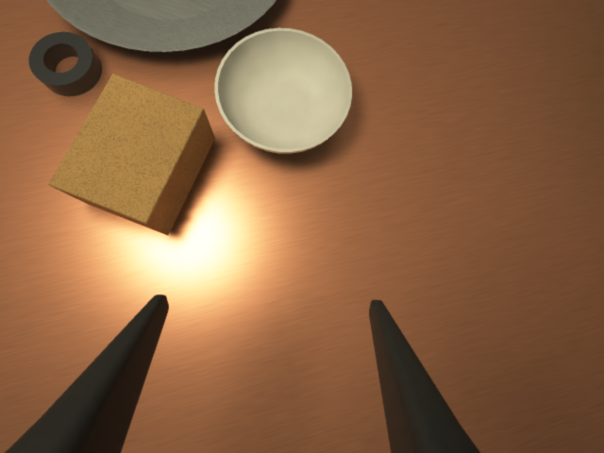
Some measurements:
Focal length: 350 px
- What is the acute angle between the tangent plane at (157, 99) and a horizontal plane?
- around 0°
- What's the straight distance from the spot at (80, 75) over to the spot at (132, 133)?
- around 4.3 inches
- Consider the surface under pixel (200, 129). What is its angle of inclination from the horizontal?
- around 90°
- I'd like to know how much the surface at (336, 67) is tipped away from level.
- around 69°
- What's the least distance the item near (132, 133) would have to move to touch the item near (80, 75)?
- around 2.0 inches
